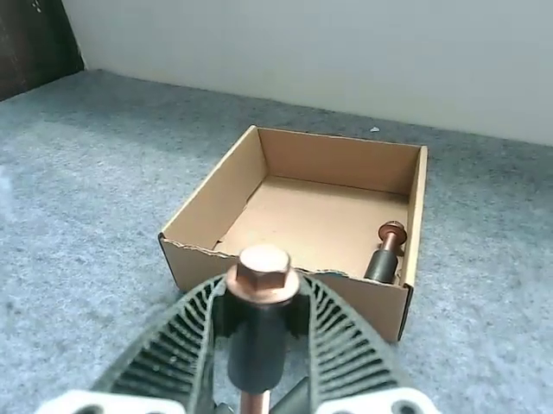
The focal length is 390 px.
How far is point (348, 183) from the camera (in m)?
0.352
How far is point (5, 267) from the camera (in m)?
0.302
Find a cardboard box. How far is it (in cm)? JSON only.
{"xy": [309, 194], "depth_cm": 34.9}
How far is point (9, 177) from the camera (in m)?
0.414
